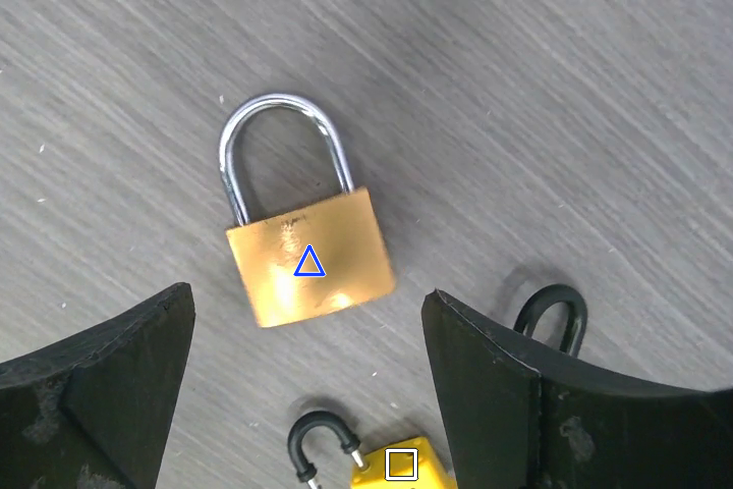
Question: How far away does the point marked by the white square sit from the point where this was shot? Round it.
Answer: Somewhere near 22 centimetres.

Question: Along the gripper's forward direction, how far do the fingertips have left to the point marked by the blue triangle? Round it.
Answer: I'd say 4 centimetres.

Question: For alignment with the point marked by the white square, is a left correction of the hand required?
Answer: No.

